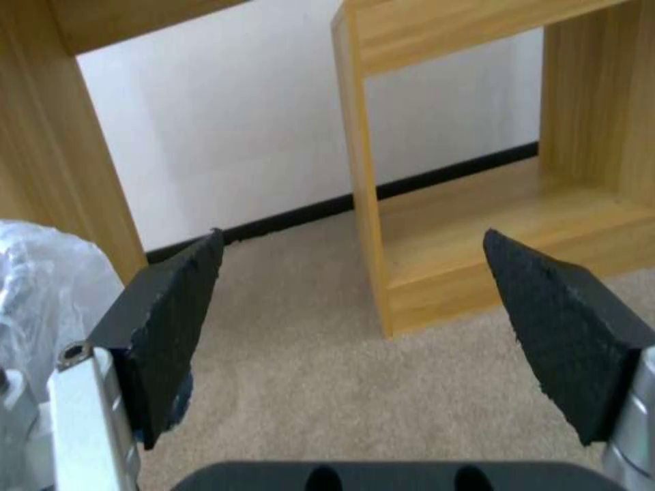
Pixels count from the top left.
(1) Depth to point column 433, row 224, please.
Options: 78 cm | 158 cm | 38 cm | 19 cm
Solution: 78 cm
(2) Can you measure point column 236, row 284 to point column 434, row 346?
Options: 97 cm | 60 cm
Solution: 60 cm
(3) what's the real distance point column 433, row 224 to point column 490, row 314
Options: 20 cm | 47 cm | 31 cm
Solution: 20 cm
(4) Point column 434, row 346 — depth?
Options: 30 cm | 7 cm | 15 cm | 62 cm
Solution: 62 cm
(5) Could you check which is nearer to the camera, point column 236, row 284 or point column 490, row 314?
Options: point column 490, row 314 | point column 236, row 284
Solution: point column 490, row 314
